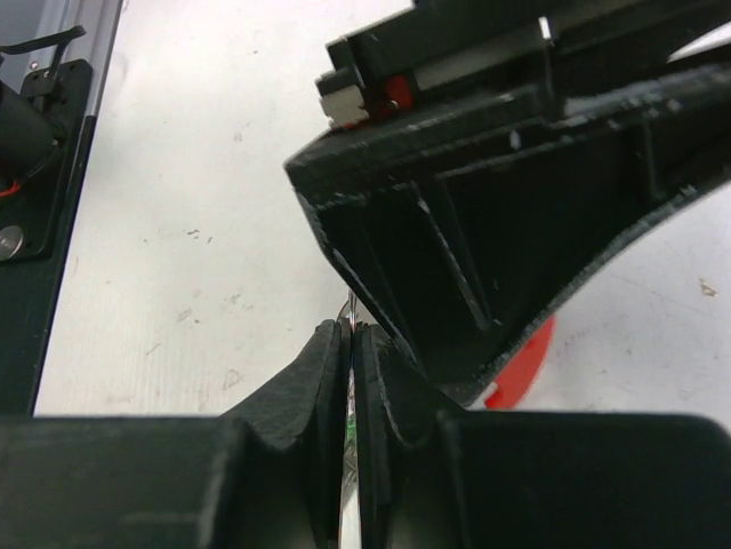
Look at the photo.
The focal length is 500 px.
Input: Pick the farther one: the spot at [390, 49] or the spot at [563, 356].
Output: spot at [563, 356]
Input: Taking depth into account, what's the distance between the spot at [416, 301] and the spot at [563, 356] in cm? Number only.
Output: 17.8
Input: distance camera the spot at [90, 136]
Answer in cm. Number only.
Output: 42.5
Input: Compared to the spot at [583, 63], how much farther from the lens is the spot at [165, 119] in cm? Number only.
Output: 31.8
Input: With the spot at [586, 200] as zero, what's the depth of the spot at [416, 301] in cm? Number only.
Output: 2.2
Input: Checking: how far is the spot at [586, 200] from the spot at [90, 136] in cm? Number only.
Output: 44.4
